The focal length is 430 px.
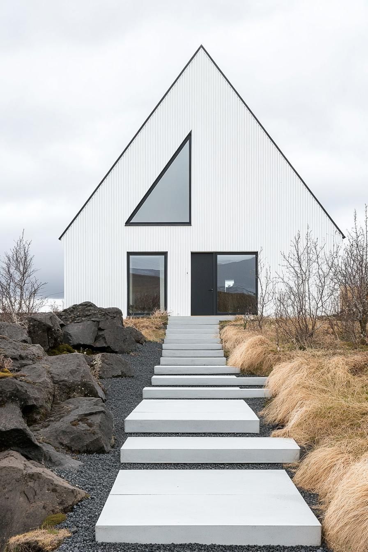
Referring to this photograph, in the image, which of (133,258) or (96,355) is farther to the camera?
(133,258)

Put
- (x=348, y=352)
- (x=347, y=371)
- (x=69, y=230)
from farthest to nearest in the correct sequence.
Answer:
(x=69, y=230) > (x=348, y=352) > (x=347, y=371)

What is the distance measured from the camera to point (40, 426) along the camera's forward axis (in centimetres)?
410

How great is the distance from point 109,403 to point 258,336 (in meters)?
3.12

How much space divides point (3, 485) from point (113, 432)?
6.06 ft

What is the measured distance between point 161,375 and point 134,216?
642 cm

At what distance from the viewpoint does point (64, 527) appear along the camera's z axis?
275 centimetres

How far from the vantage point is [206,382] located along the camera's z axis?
265 inches

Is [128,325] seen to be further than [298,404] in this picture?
Yes

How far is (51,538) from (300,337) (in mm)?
5593

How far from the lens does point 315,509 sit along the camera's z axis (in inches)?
118

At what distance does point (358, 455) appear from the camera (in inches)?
129

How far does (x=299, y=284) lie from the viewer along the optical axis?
7879 millimetres

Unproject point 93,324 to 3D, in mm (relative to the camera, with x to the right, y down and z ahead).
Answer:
(-1694, 910, 8078)

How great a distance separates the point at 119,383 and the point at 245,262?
7005mm

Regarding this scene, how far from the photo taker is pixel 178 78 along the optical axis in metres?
12.7

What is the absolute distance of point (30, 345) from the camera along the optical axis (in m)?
5.50

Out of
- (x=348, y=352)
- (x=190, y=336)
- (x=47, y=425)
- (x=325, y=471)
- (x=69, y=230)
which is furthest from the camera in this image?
(x=69, y=230)

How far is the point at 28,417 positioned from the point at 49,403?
0.33 m

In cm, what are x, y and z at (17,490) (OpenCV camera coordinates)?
(-108, 140, 281)

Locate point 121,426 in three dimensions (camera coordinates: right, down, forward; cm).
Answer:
(-70, 169, 483)

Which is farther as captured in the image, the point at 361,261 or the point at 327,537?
the point at 361,261

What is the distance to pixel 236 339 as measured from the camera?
336 inches
